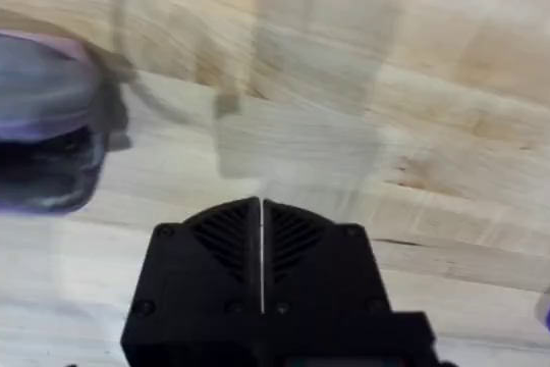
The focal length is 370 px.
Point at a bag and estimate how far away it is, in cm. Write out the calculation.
Location: (16, 149)
Edge pixels: (15, 32), (15, 210)
Size in the image = 210 - 32 = 178 px
True size ≈ 10.0 cm
Distance = focal length × true size / size in the image = 370 × 10.0 / 178 = 20.8 cm
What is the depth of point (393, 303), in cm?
39.7
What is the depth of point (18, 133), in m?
0.191
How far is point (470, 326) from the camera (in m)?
0.428
